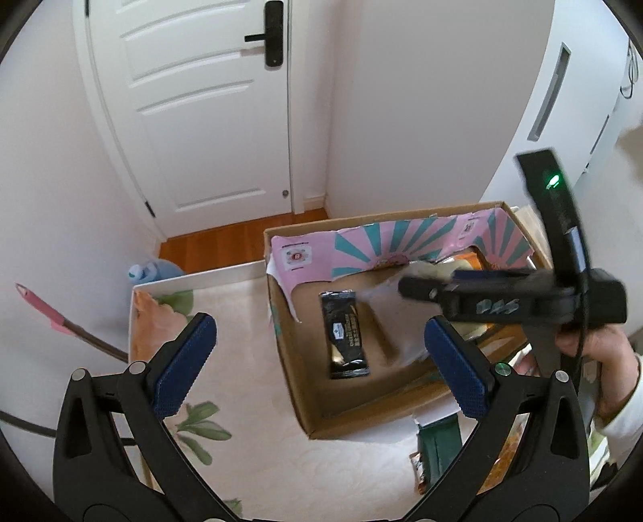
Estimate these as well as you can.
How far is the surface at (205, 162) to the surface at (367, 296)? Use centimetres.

Roughly 99.1 centimetres in a straight line.

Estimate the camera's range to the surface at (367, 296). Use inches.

That's 10.9 inches.

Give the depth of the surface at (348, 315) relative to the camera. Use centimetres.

Maybe 26.0 centimetres.

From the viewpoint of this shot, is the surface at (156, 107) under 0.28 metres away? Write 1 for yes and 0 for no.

0

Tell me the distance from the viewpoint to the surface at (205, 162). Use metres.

About 0.969 metres from the camera.

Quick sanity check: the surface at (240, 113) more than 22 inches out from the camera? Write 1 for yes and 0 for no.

1

